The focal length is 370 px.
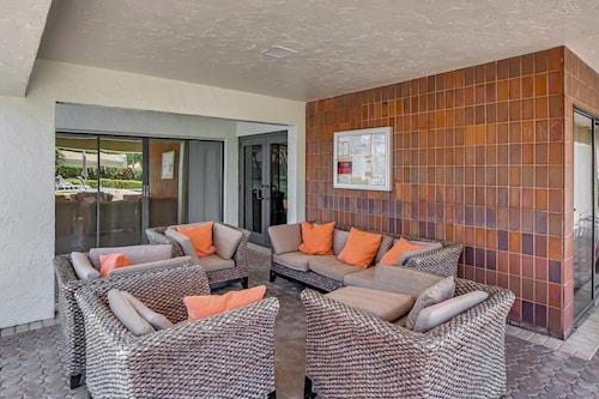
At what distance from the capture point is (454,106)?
387 centimetres

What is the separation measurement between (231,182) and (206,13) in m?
4.94

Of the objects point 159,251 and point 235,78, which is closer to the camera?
point 159,251

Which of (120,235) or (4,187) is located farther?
(120,235)

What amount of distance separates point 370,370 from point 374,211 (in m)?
2.99

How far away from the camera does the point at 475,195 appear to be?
3.75 meters

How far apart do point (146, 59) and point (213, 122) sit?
3.54 meters

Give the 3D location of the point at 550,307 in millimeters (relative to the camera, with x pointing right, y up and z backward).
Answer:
(2166, -927, -3272)

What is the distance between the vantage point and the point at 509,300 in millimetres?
2206

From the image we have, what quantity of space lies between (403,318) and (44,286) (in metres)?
3.31

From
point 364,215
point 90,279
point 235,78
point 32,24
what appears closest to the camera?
point 32,24

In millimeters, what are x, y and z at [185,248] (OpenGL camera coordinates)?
(-1181, -503, -3855)

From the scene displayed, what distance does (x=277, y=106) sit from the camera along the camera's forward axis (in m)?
5.28

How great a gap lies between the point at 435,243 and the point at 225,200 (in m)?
4.50

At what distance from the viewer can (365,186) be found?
4783 mm

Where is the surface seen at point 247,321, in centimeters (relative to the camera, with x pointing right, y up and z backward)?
(-27, -64, -198)

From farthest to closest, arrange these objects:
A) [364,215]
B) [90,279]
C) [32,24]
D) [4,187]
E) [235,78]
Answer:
[364,215] > [235,78] > [4,187] > [90,279] > [32,24]

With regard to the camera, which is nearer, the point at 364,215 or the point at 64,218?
the point at 364,215

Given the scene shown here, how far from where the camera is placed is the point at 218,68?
148 inches

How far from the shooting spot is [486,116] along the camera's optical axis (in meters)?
3.61

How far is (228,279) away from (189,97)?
2.16 m

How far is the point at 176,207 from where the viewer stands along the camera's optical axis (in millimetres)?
6879

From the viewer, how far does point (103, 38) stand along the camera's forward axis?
9.56 ft
